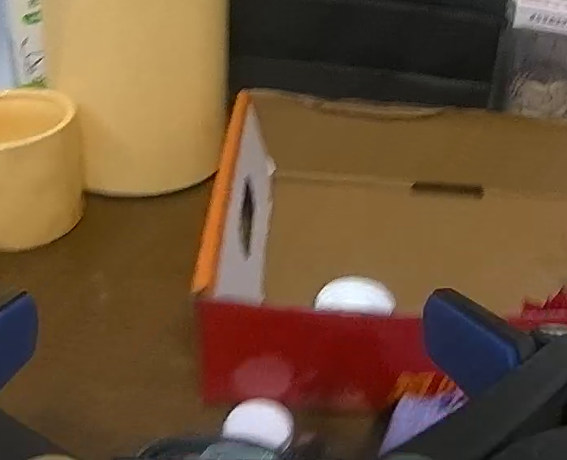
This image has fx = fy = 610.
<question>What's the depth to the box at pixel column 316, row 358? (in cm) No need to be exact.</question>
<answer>25 cm</answer>
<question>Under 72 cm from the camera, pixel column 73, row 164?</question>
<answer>Yep</answer>
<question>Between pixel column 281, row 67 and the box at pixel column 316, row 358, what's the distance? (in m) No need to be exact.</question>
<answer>0.33 m</answer>
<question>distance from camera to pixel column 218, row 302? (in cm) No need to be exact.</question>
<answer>24 cm</answer>
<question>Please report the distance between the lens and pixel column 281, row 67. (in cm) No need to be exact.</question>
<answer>52 cm</answer>
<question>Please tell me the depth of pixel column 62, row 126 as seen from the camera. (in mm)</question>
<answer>346 mm</answer>
